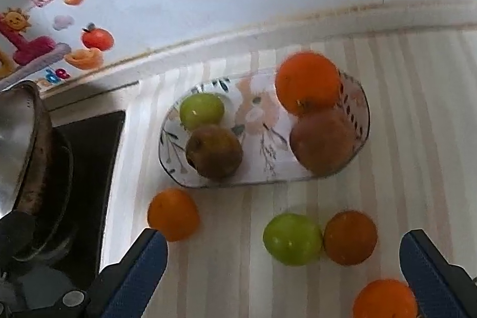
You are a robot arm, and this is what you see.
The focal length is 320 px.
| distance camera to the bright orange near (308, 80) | 33.3 cm. |
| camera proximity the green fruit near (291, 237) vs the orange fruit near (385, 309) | The orange fruit. |
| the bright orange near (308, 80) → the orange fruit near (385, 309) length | 24.2 cm. |
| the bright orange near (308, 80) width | 7.3 cm. |
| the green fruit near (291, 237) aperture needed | 5.9 cm. |
